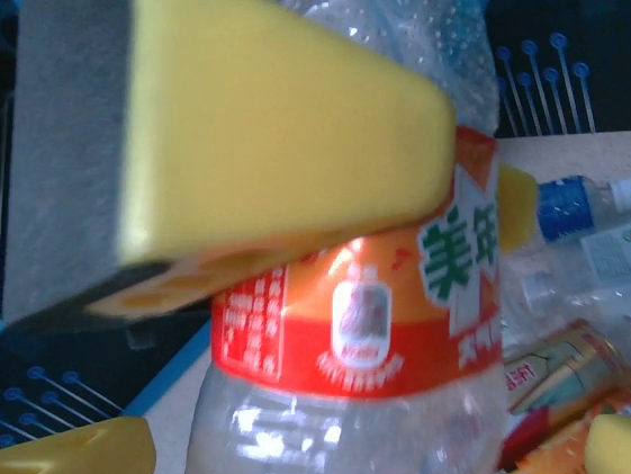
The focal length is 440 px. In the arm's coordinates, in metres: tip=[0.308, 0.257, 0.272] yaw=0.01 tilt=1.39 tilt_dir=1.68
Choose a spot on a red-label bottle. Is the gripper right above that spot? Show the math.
Red-label bottle: pixel (350, 339)
Spot straight below the gripper: (368, 438)
Gap right in the picture ≈ 0.016 m, after correcting for the viewing angle (in raw pixels, the point is left of the landing spot)
Gap up in the picture ≈ -0.007 m, after correcting for the viewing angle (in raw pixels, the point is above the landing spot)
Picture right, in the arm's axes = (cos(yaw), sin(yaw)) = (cos(0.01), sin(0.01)) = (1.000, 0.010)
Picture up, in the arm's axes = (-sin(yaw), cos(yaw)) = (-0.010, 1.000)
Move = gap right × picture right + gap up × picture up = 0.016 × (1.000, 0.010) + (-0.007) × (-0.010, 1.000) = (0.016, -0.007) m
Goal = tip + move = (0.308, 0.257) + (0.016, -0.007) = (0.324, 0.250) m
Length of the move = √(0.016² + (-0.007)²) = 0.017 m
Lined up (within 0.02 m)? 0.017 < 0.02, so yes
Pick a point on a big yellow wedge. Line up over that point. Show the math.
Big yellow wedge: pixel (271, 135)
Spot straight below the gripper: (368, 438)
Gap right in the picture ≈ 0.022 m, after correcting for the viewing angle (in raw pixels, the point is left of the landing spot)
Gap up in the picture ≈ -0.003 m
Picture right, in the arm's axes = (cos(yaw), sin(yaw)) = (cos(0.01), sin(0.01)) = (1.000, 0.010)
Picture up, in the arm's axes = (-sin(yaw), cos(yaw)) = (-0.010, 1.000)
Move = gap right × picture right + gap up × picture up = 0.022 × (1.000, 0.010) + (-0.003) × (-0.010, 1.000) = (0.022, -0.003) m
Goal = tip + move = (0.308, 0.257) + (0.022, -0.003) = (0.330, 0.254) m
Length of the move = √(0.022² + (-0.003)²) = 0.022 m
Lined up to begin with (within 0.02 m)? 0.022 ≥ 0.02, so no
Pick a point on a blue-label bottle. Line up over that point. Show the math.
Blue-label bottle: pixel (574, 203)
Spot straight below the gripper: (368, 438)
Gap right in the picture ≈ 0.116 m
Gap up in the picture ≈ 0.313 m
Picture right, in the arm's axes = (cos(yaw), sin(yaw)) = (cos(0.01), sin(0.01)) = (1.000, 0.010)
Picture up, in the arm's axes = (-sin(yaw), cos(yaw)) = (-0.010, 1.000)
Move = gap right × picture right + gap up × picture up = 0.116 × (1.000, 0.010) + 0.313 × (-0.010, 1.000) = (0.113, 0.314) m
Goal = tip + move = (0.308, 0.257) + (0.113, 0.314) = (0.421, 0.571) m
Length of the move = √(0.113² + 0.314²) = 0.334 m
Lined up to begin with (within 0.02 m)? 0.334 ≥ 0.02, so no
